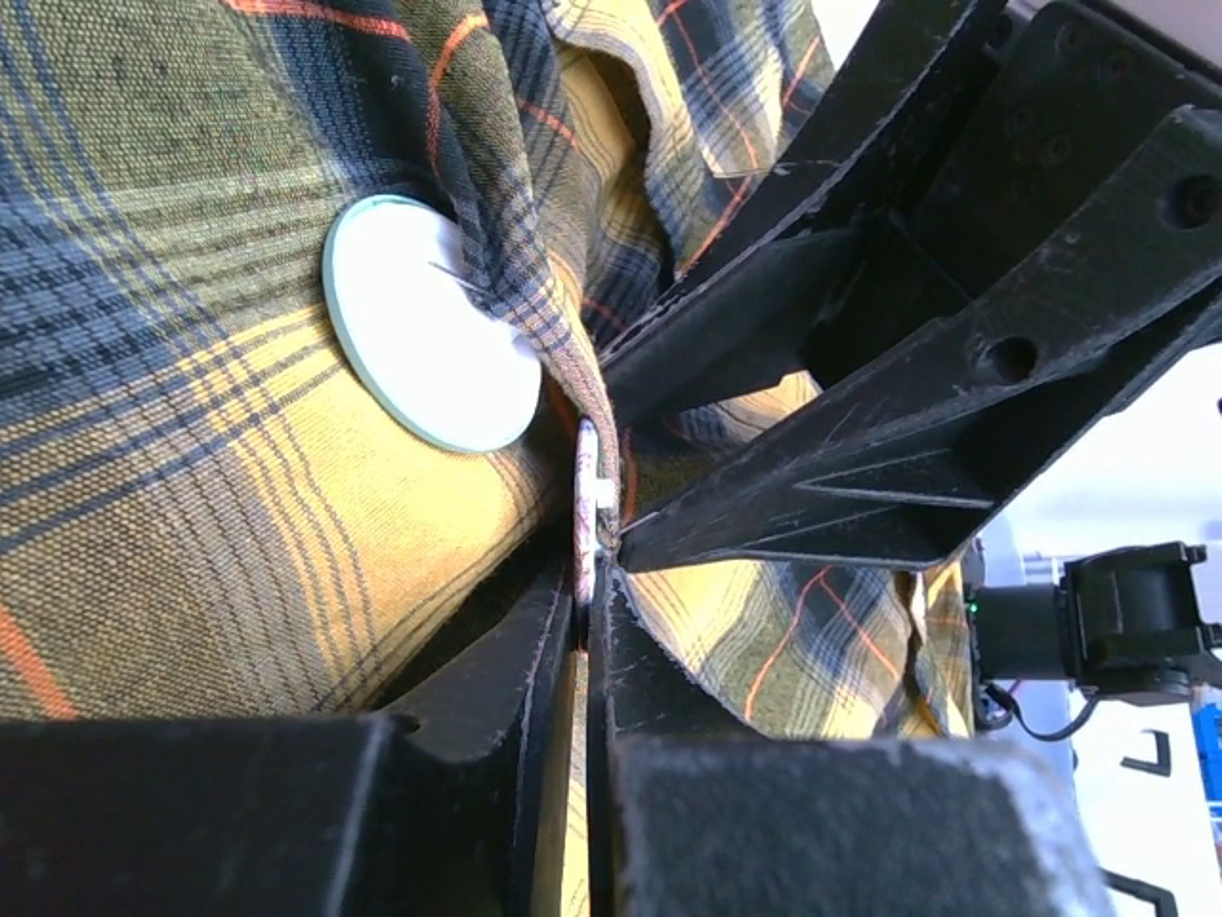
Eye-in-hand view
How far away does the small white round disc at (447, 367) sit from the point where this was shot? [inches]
around 4.6 inches
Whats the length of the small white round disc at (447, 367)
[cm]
around 4.2 centimeters
